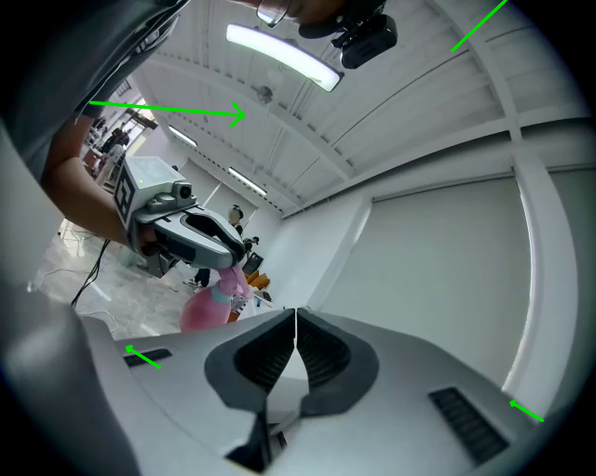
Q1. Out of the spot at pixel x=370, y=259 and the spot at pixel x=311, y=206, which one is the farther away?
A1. spot at pixel x=311, y=206

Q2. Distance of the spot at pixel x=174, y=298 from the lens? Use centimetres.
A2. 135

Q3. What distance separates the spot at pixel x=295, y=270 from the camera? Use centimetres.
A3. 192

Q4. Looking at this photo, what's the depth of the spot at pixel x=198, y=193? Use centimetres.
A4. 399

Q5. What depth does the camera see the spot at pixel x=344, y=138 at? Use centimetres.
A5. 136

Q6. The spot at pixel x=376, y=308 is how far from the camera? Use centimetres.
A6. 87

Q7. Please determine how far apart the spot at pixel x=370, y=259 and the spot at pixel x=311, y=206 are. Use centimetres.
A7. 218

